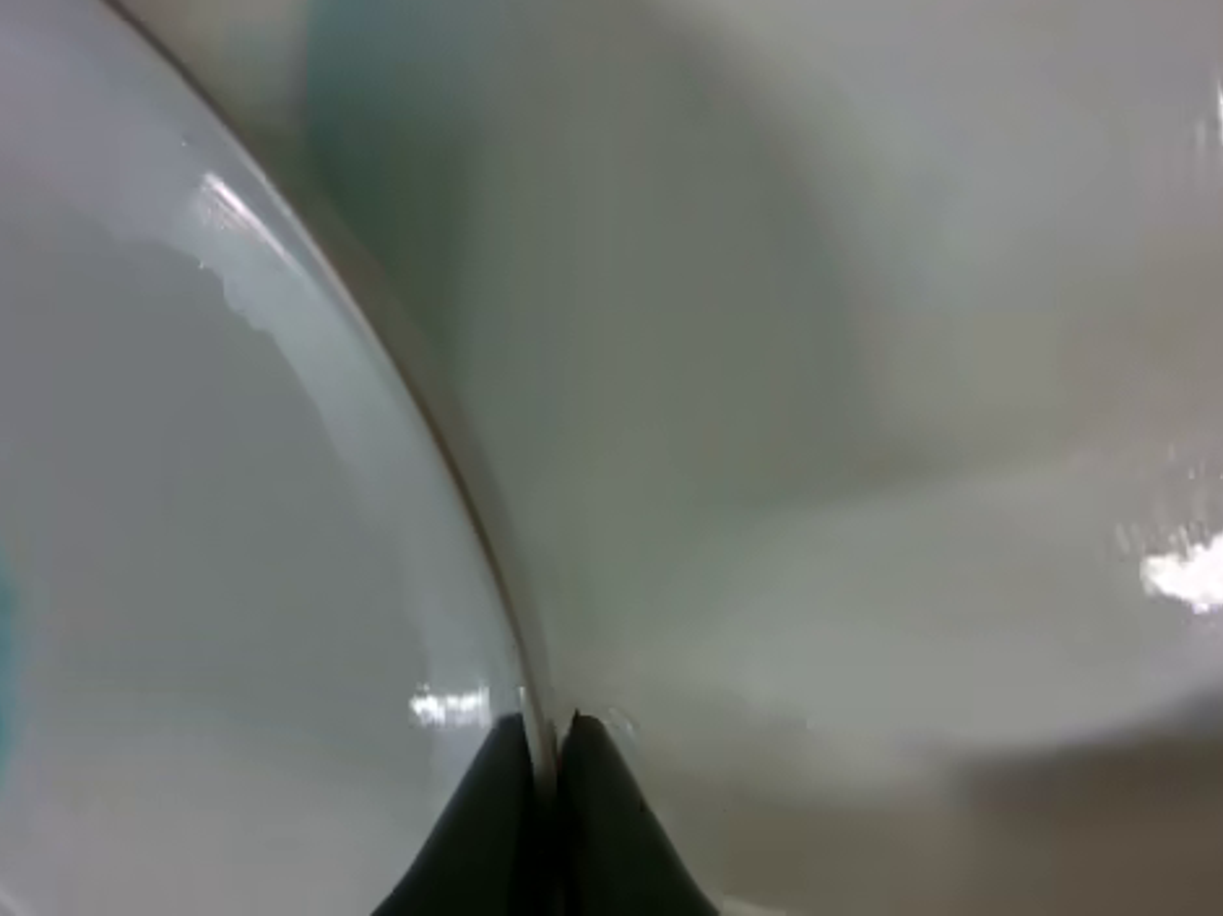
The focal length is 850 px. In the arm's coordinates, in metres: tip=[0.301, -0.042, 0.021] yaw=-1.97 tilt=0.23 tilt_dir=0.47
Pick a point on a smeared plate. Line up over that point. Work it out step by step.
Smeared plate: at (40, 500)
Spot straight below the gripper: (587, 623)
Error right in the image: about -0.085 m
Error up in the image: about 0.015 m
Image right, in the arm's axes = (cos(yaw), sin(yaw)) = (cos(-1.97), sin(-1.97)) = (-0.389, -0.921)
Image up, in the arm's axes = (-sin(yaw), cos(yaw)) = (0.921, -0.389)
Move = error right * image right + error up * image up = -0.085 * (-0.389, -0.921) + 0.015 * (0.921, -0.389) = (0.047, 0.072) m
Target = tip + move = (0.301, -0.042) + (0.047, 0.072) = (0.348, 0.030) m
Length of the move = sqrt(0.047^2 + 0.072^2) = 0.086 m
Already lined up (within 0.02 m)? 0.086 >= 0.02, so no
